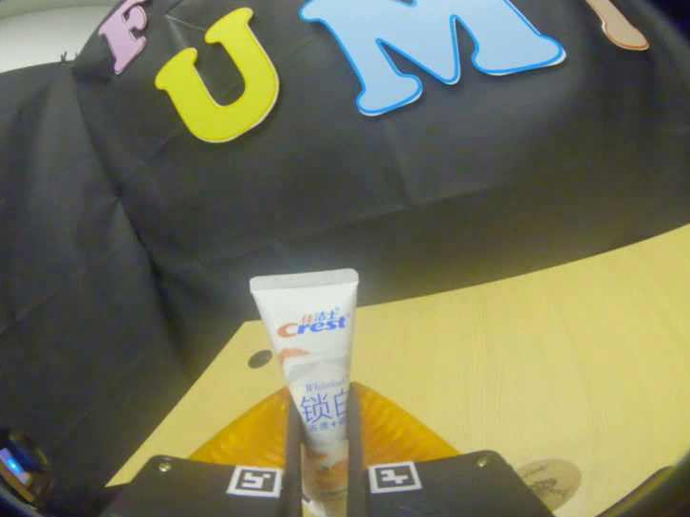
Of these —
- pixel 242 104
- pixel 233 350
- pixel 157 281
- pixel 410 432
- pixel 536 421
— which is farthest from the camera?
pixel 157 281

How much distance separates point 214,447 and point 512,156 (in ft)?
1.654

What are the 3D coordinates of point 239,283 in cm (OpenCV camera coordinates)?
(-27.4, 7.4, 76.0)

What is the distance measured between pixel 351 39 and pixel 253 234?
1.659 feet

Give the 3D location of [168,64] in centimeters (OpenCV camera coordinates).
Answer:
(-41.9, -54.8, 50.5)

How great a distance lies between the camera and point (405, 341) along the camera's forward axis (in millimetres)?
454

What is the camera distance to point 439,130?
0.421m

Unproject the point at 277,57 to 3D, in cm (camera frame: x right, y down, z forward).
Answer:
(-11.6, -43.0, 44.5)

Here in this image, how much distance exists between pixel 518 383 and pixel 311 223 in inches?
18.91

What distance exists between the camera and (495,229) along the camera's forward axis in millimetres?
467

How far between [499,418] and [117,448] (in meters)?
1.113

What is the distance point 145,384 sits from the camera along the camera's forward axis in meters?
0.759

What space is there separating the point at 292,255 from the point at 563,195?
547mm

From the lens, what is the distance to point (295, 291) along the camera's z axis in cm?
9.7

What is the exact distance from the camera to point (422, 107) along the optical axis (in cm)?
41.1

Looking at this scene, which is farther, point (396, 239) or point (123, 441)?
point (123, 441)

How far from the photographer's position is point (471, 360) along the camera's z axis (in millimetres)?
364

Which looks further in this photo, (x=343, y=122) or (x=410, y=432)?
(x=343, y=122)

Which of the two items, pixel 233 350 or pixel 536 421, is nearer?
pixel 536 421

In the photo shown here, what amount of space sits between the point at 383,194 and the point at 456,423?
0.413 metres

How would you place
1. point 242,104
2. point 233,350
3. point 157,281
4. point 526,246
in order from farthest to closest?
point 157,281 > point 233,350 > point 242,104 > point 526,246

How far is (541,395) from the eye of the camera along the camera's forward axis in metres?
0.262

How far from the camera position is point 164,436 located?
374 mm
